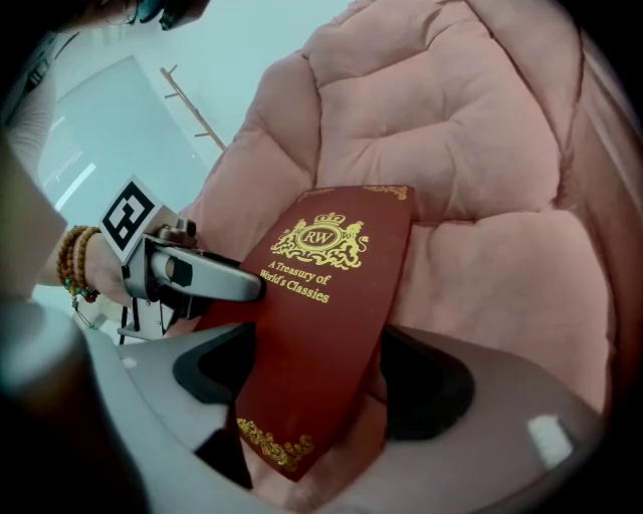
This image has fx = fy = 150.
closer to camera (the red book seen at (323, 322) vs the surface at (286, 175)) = the red book seen at (323, 322)
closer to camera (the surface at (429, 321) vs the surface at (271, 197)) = the surface at (429, 321)
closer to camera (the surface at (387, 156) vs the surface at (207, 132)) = the surface at (387, 156)
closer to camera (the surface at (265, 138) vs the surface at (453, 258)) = the surface at (453, 258)
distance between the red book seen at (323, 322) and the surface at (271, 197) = 22.5 cm
